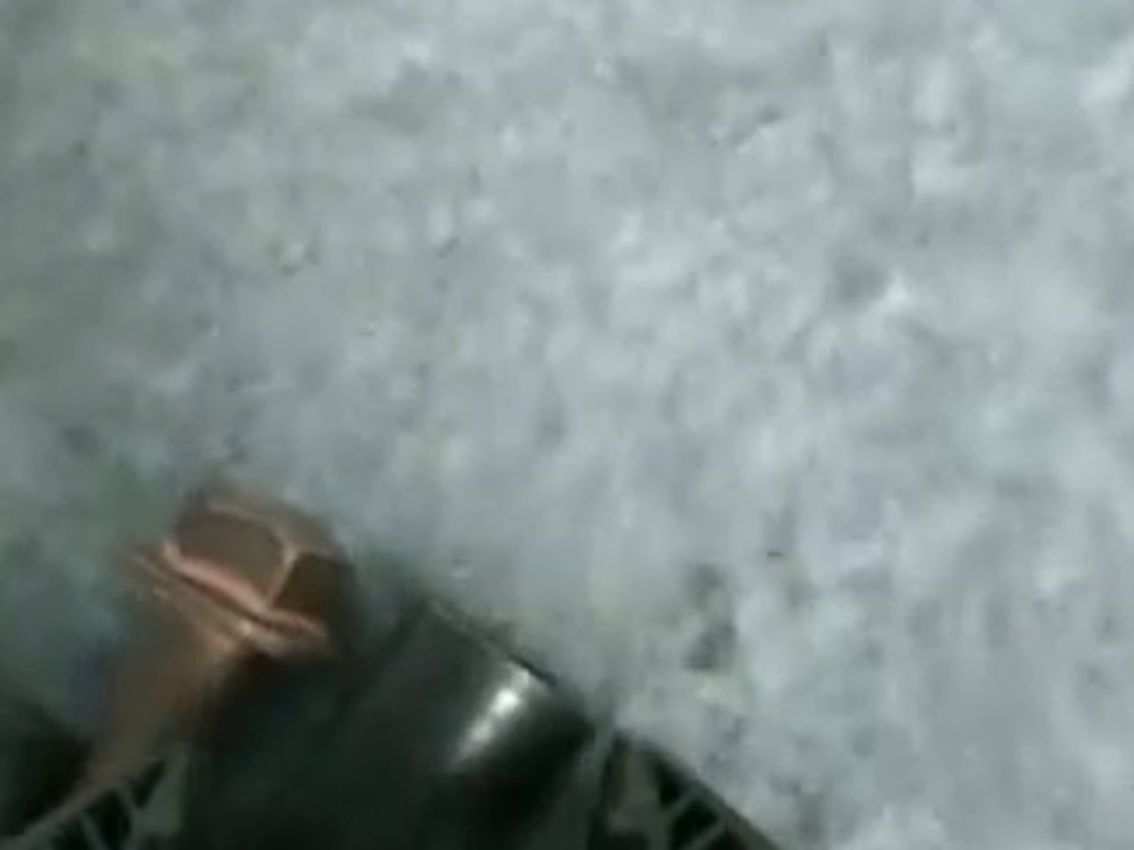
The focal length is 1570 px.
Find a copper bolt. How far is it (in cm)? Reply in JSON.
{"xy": [246, 578], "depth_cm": 12.2}
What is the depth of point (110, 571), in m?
0.145
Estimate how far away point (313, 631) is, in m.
0.126
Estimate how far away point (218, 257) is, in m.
0.148
